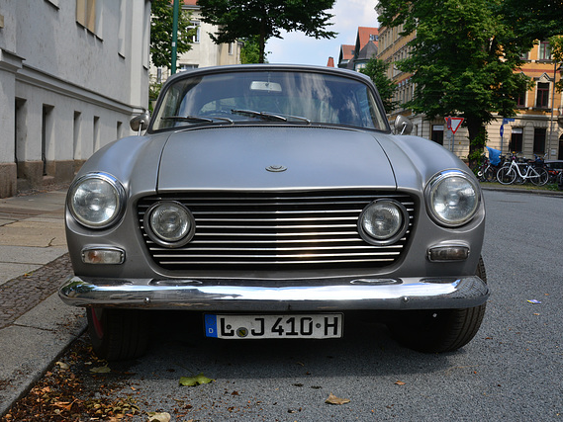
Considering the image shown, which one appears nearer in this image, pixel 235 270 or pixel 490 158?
pixel 235 270

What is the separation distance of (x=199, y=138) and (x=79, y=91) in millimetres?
15199

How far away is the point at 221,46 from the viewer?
218ft

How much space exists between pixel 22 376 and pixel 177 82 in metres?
2.43

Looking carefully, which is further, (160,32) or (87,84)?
(160,32)

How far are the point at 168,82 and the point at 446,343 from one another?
265 cm

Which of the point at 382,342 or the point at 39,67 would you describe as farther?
the point at 39,67

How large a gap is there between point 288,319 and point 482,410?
95 centimetres

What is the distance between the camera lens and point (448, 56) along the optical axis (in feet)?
149

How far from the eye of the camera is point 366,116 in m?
4.90

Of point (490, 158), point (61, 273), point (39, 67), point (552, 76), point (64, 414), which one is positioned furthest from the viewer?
point (552, 76)

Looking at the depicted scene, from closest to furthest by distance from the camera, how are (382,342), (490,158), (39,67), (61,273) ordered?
(382,342)
(61,273)
(39,67)
(490,158)

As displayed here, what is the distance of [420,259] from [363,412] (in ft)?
2.56

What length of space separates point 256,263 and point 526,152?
60.9 m

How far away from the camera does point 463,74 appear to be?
43.1 metres

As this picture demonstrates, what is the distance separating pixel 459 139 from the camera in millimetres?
58813

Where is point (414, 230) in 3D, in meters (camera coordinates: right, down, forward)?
(0.63, 0.09, 3.53)

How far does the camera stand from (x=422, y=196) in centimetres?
354

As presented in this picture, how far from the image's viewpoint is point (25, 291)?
524cm

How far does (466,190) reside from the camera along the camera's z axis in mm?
3606

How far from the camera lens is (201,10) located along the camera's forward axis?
115 ft

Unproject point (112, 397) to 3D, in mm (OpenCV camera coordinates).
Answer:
(-764, 844, 3327)

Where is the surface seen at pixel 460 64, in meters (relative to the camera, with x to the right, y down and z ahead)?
(10.91, -8.92, 45.10)
